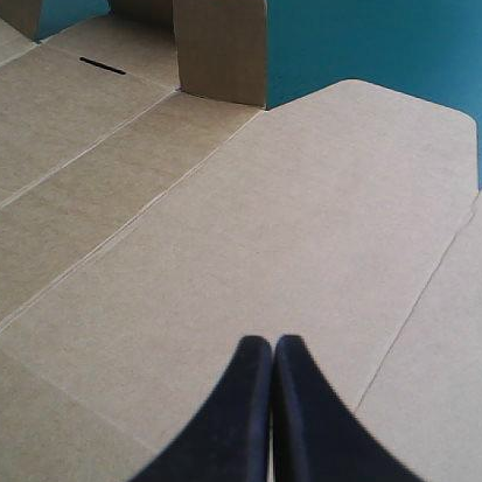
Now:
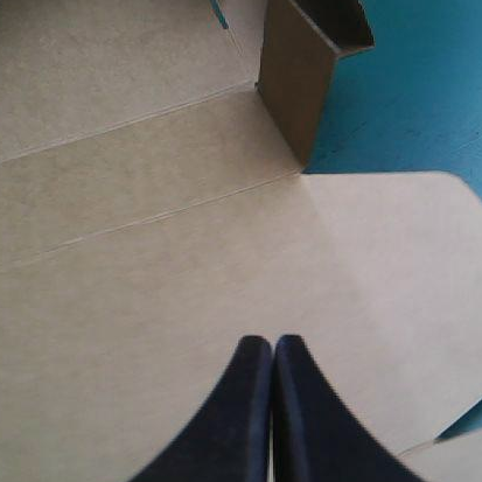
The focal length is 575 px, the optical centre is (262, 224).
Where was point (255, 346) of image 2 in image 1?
on the gripper
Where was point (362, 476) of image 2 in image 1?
on the gripper
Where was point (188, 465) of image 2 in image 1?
on the gripper
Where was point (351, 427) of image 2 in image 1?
on the gripper
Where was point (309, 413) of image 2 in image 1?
on the gripper
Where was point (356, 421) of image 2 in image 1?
on the gripper
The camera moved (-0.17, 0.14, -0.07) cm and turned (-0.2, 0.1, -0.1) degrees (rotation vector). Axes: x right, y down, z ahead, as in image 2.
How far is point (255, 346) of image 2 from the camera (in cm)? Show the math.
Match in image 1: it moves with the camera, so can't triangulate
Depth by eye ≈ 11.1 cm
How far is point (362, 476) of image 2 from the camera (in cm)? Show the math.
Match in image 1: it moves with the camera, so can't triangulate
Depth by eye ≈ 7.1 cm
